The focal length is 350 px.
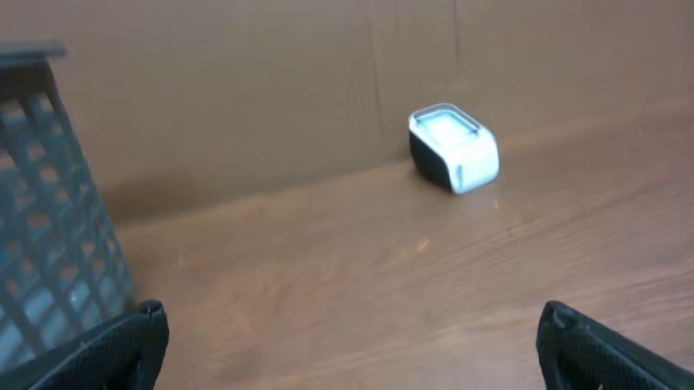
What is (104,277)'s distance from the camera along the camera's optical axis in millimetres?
333

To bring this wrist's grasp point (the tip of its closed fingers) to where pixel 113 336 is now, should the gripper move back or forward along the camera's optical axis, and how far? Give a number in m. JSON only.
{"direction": "back", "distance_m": 0.024}

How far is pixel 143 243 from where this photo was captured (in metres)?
0.55

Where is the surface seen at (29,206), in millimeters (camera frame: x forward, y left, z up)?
(255, 234, -7)

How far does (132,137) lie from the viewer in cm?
57.0

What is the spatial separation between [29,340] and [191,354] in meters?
0.13

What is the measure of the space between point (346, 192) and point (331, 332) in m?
0.28

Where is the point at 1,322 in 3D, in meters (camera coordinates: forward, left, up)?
(0.217, 0.216, -0.078)

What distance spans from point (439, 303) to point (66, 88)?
0.61m

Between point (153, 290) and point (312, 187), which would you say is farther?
point (312, 187)

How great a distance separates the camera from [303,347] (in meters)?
0.32

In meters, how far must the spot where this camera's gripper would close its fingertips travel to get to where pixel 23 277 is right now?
0.27

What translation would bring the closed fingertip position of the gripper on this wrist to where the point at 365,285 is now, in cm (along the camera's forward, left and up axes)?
(27.9, -1.8, -6.1)

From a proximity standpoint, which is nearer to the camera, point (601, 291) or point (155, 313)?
point (155, 313)

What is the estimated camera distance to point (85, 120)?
0.55 meters

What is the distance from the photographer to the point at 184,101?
55.8cm

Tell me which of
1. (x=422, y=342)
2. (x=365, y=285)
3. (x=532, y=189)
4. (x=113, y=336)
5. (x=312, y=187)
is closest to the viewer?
(x=113, y=336)

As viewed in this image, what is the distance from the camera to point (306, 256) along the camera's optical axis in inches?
17.40

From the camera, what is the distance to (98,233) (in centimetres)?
33.5

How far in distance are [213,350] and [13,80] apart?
0.879ft

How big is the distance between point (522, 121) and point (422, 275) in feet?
1.46

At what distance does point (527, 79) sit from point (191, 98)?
579 mm

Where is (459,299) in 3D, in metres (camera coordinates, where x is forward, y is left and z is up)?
(0.334, -0.104, -0.098)

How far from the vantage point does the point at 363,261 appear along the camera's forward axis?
16.16 inches

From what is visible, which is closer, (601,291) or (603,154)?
(601,291)

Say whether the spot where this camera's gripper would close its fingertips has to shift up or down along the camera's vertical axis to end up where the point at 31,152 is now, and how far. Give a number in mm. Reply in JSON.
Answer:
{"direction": "up", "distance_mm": 67}

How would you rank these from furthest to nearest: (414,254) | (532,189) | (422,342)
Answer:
(532,189)
(414,254)
(422,342)
